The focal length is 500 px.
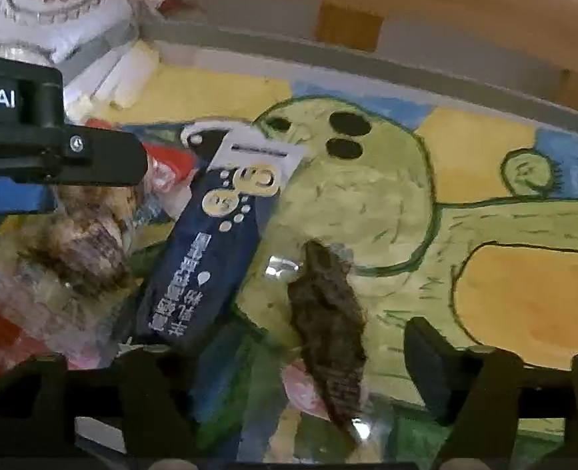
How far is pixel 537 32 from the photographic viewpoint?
0.300 meters

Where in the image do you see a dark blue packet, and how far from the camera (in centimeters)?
(215, 256), 20.2 centimeters

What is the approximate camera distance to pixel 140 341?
17.1 cm

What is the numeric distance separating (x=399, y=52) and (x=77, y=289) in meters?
0.273

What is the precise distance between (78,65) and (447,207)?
0.227 m

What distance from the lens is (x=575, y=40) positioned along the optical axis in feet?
0.966

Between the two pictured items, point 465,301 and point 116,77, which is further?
point 116,77

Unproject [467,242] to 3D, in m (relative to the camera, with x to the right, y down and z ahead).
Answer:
(0.085, 0.004, 0.227)

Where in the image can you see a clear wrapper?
(328,323)

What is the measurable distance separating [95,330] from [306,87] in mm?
206

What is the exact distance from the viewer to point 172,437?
0.217 ft

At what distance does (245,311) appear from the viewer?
0.628ft

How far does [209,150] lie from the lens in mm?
260

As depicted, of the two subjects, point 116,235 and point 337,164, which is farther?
point 337,164

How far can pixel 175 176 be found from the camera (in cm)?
23.5

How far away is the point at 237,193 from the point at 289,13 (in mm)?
179

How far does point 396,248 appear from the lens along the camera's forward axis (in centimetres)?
22.2

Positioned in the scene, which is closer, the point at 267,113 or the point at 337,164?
the point at 337,164

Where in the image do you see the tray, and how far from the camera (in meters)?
[448, 83], 0.283 meters

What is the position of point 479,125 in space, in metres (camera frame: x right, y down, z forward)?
(0.116, -0.067, 0.284)
